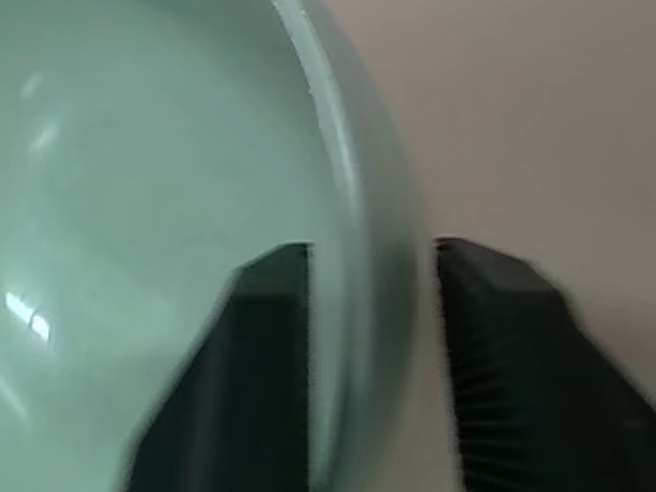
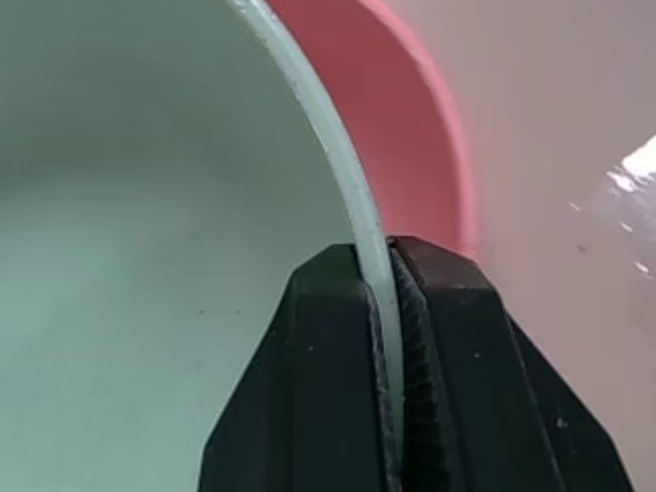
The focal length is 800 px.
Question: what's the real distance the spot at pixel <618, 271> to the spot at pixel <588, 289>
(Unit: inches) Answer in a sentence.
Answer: From the spot at pixel <618, 271> to the spot at pixel <588, 289> it is 0.3 inches.

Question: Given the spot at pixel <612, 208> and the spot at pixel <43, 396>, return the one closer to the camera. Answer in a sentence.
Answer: Out of the spot at pixel <612, 208> and the spot at pixel <43, 396>, closest to the camera is the spot at pixel <43, 396>.

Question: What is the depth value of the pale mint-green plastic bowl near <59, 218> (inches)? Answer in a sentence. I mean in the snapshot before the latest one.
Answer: The pale mint-green plastic bowl near <59, 218> appears at a camera distance of 6.4 inches.

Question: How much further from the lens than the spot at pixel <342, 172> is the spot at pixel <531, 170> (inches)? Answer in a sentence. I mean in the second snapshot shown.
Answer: Subtracting the depth of the spot at pixel <342, 172> from that of the spot at pixel <531, 170> gives 5.0 inches.

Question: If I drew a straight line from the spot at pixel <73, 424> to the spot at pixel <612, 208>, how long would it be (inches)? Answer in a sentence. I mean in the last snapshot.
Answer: Between the spot at pixel <73, 424> and the spot at pixel <612, 208>, the distance is 5.4 inches.

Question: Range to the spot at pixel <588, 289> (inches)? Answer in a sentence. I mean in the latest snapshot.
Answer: In camera coordinates, the spot at pixel <588, 289> has a depth of 7.8 inches.

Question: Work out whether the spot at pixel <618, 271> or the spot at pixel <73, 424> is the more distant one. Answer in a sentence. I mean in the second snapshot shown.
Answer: Between the spot at pixel <618, 271> and the spot at pixel <73, 424>, the more distant from the lens is the spot at pixel <618, 271>.

